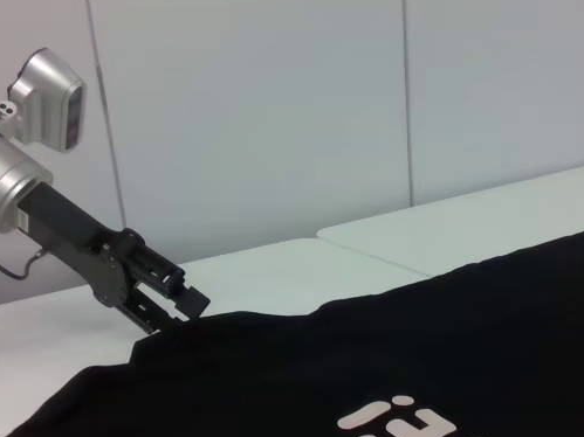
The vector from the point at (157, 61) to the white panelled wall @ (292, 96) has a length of 17.1 cm.
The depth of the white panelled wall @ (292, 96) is 89.7 cm.
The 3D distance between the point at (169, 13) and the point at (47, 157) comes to 21.1 cm.
